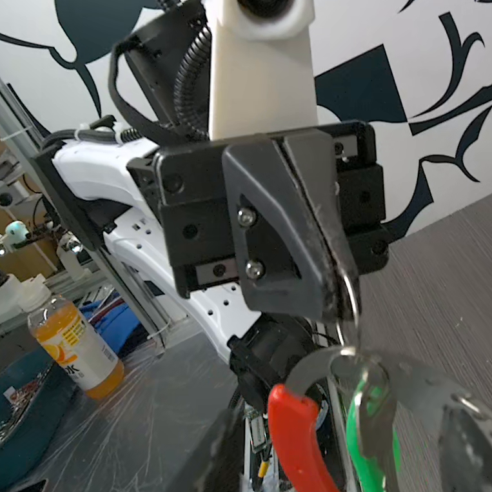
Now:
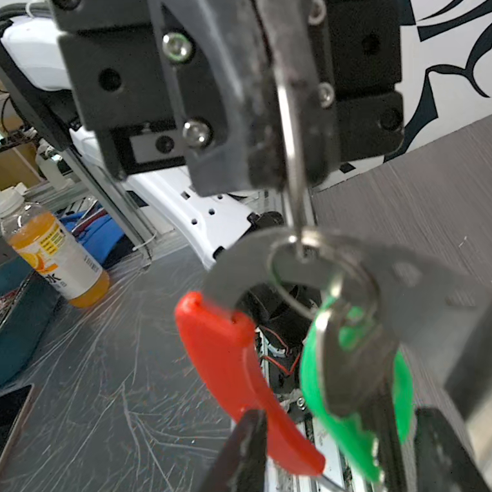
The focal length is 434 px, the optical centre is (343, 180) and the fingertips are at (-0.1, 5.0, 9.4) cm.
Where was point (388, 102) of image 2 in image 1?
[377, 236]
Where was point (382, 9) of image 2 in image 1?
[371, 174]
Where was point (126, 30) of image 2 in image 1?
[206, 202]
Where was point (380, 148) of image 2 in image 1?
[373, 266]
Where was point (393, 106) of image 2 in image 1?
[381, 238]
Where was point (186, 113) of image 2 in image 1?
[248, 257]
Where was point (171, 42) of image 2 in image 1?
[243, 214]
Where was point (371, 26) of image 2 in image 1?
[365, 186]
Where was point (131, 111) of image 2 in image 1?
[203, 252]
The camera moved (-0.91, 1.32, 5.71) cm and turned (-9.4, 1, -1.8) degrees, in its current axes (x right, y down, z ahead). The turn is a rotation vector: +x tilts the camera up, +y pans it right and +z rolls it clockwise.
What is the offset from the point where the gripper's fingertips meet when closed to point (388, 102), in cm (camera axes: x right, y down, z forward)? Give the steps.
In image 1: (377, 236)
Lens distortion: small, but non-square pixels can throw off triangulation
Depth by eye: about 14.9 cm
Right of the camera: about 1.5 cm
Down from the camera: about -2.5 cm
From the fingertips = (right, down, depth) - fingertips = (1.5, -2.5, 14.9) - (-0.1, 5.0, 9.4) = (1.6, -7.5, 5.5) cm
Would the fingertips close on that exact spot? no
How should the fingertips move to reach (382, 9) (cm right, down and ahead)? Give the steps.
In image 1: (371, 174)
Lens distortion: small, but non-square pixels can throw off triangulation
Depth by eye: about 14.5 cm
Right of the camera: about 1.3 cm
Down from the camera: about -5.4 cm
From the fingertips = (right, down, depth) - fingertips = (1.3, -5.4, 14.5) - (-0.1, 5.0, 9.4) = (1.4, -10.4, 5.1) cm
Would the fingertips close on that exact spot? no
